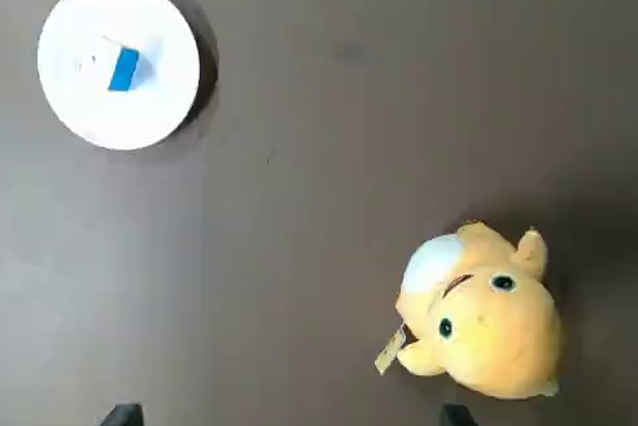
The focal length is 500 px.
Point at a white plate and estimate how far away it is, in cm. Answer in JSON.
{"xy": [125, 12], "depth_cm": 55.7}
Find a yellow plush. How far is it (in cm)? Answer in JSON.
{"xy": [476, 307], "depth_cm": 40.3}
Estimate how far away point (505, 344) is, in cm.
38.9
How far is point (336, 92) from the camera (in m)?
0.578
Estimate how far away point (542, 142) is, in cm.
58.1
